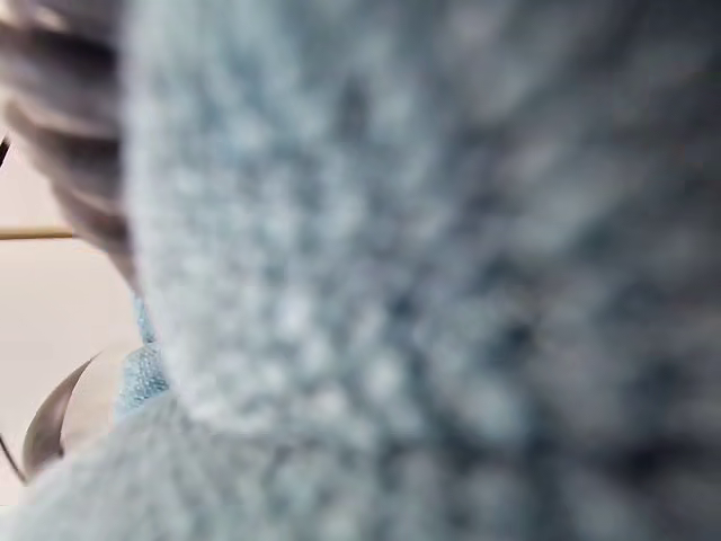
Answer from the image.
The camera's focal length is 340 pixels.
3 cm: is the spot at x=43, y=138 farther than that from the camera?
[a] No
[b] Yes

b

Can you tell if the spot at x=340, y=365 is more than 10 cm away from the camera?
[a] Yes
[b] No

b

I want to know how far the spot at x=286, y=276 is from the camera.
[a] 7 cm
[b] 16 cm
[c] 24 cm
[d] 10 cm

a

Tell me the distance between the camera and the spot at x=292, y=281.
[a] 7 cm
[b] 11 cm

a

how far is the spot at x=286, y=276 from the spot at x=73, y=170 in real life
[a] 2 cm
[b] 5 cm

b

